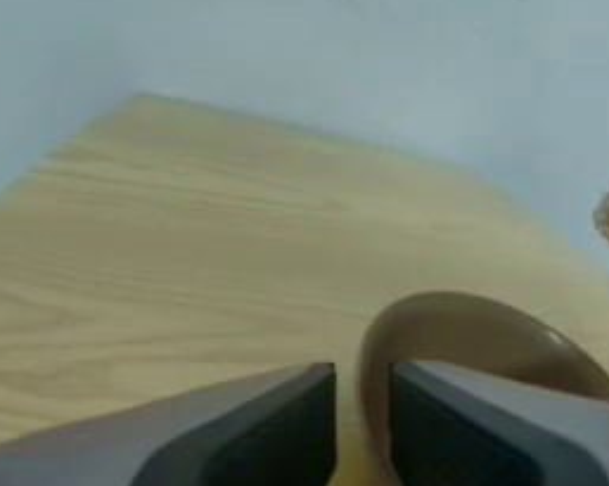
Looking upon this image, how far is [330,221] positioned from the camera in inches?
11.30

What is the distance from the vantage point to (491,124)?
55.6 centimetres

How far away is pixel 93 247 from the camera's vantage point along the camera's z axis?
0.638ft

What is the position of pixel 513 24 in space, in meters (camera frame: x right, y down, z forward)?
(0.339, -0.350, 0.454)

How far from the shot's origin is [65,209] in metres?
0.210

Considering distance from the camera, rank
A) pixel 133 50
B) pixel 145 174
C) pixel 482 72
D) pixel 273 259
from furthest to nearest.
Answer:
1. pixel 482 72
2. pixel 133 50
3. pixel 145 174
4. pixel 273 259

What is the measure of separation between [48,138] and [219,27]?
0.286 m

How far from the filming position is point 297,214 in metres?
0.283

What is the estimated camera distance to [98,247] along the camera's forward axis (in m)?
0.196

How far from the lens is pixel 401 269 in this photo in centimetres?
25.8

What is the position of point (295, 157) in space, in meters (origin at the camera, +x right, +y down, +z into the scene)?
(-0.011, -0.092, 0.380)

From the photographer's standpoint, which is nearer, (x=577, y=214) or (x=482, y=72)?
(x=482, y=72)

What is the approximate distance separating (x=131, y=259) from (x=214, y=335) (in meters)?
0.068

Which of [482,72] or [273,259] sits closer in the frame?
[273,259]

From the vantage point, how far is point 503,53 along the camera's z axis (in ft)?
1.578

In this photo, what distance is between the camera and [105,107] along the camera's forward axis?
431mm

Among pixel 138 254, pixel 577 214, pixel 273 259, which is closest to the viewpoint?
pixel 138 254

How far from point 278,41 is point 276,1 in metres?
0.053

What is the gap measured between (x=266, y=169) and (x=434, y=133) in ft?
1.134

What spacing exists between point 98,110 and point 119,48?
8.9 cm

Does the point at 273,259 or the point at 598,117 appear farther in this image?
the point at 598,117

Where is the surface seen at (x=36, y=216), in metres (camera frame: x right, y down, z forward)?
(-0.165, -0.011, 0.197)

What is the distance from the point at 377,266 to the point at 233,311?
112 millimetres
